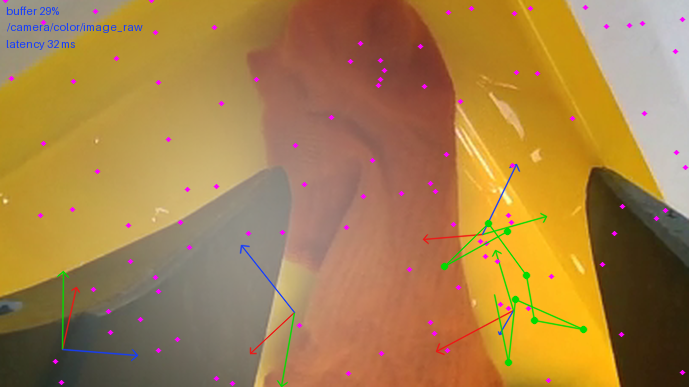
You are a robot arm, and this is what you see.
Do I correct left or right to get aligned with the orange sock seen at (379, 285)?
left
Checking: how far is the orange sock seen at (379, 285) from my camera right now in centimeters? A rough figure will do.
17 cm
